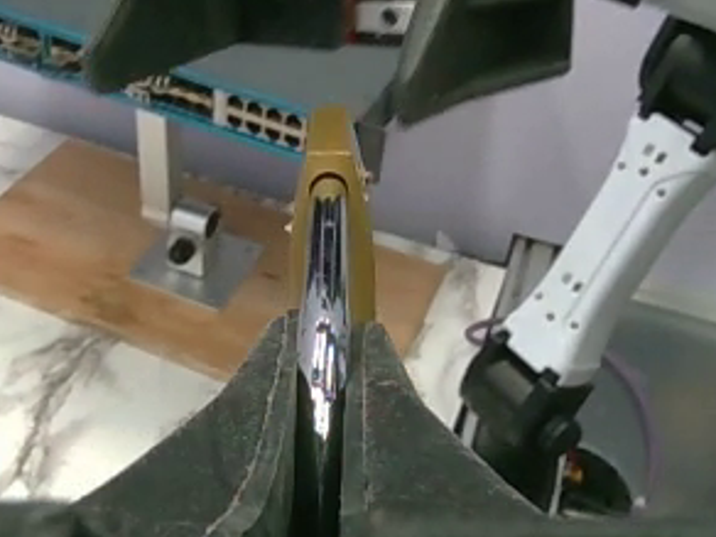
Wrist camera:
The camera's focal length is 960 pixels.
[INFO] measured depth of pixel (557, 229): 101 centimetres.
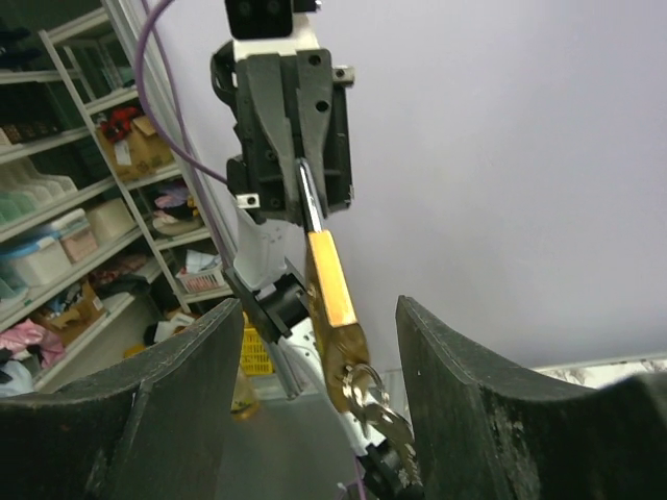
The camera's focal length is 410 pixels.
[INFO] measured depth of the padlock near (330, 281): 15 centimetres.
